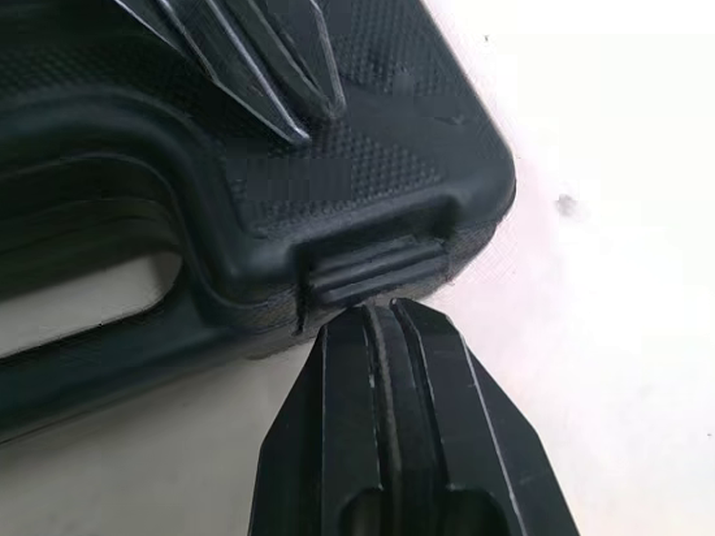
Along the viewing direction, how far away is the surface at (183, 70)? No need to be exact. -> 9 centimeters
From this vantage point, how far off is the surface at (52, 60)? No need to be exact. -> 9 centimeters
Report the depth value at the surface at (180, 351). No need to be exact. -> 9 centimeters
Between the surface at (176, 217) and the surface at (76, 279), which is further from where the shot was taken? -> the surface at (76, 279)
Estimate how far from the lens the surface at (258, 319) is. No need to be exact. -> 9 centimeters
depth of the surface at (321, 259)
No need to be exact. -> 9 centimeters
Say how far the surface at (183, 70) is from the surface at (52, 60). No need to be exact. -> 2 centimeters
